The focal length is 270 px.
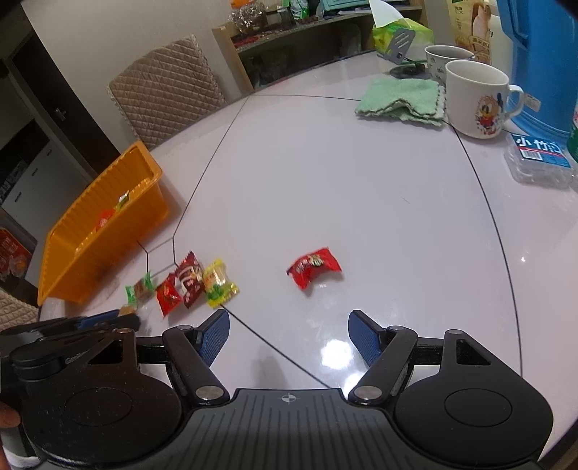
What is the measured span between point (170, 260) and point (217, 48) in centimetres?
122.7

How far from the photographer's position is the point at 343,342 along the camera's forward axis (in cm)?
19.5

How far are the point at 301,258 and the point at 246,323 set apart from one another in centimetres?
7.4

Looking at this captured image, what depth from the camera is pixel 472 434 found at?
3.6 cm

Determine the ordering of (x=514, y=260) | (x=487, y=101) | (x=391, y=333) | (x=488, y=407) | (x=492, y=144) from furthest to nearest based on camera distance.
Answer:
(x=492, y=144) > (x=487, y=101) > (x=514, y=260) > (x=391, y=333) > (x=488, y=407)

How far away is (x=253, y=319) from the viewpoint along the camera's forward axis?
0.230 m

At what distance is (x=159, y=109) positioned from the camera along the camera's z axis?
94.6cm

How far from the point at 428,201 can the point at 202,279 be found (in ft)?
0.767

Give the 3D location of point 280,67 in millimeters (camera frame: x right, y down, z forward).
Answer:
(-41, -922, 1138)

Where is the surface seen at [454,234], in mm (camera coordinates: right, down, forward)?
(150, -14, 210)

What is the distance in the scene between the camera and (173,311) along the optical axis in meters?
0.260

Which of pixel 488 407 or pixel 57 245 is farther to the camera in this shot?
pixel 57 245

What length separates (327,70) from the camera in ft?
1.643

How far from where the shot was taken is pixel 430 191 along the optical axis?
0.244 meters

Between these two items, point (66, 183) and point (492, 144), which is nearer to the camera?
point (492, 144)

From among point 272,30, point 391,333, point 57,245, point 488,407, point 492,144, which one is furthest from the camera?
point 272,30

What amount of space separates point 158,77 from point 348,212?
1078 mm

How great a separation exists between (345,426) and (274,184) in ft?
0.980

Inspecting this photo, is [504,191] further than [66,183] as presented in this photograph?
No

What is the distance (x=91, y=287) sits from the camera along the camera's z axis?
0.331 meters

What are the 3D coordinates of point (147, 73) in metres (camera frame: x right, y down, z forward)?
(-0.581, -0.729, 0.825)

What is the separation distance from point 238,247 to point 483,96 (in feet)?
1.064

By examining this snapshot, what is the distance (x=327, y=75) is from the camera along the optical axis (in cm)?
48.1
